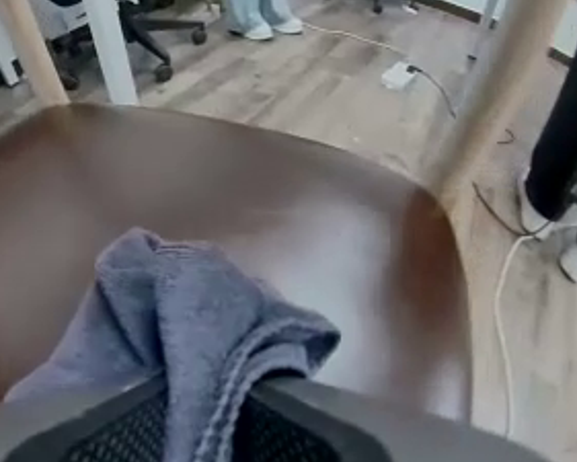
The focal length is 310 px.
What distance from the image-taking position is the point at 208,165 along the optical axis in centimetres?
18.7

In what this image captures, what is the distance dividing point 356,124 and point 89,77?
106.0 cm

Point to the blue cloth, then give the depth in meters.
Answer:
(185, 313), 0.086 meters

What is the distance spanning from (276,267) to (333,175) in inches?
2.97

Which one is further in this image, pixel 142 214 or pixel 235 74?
pixel 235 74

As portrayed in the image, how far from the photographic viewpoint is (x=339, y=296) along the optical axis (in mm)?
147

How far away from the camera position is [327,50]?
129.4 cm

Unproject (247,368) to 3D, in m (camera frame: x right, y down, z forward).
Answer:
(-0.011, 0.040, 0.086)

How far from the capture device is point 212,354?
8.3cm

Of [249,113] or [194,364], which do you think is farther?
[249,113]

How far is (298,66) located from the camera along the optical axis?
3.804 feet

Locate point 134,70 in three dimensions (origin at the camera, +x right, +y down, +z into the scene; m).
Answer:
(-0.592, -0.652, 1.048)

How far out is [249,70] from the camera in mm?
1106

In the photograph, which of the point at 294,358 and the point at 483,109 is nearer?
the point at 294,358

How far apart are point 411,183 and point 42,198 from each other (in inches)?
9.36

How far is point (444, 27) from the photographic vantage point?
70.87 inches

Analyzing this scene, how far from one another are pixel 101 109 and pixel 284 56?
118.6 cm

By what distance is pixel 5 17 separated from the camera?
14.5 cm
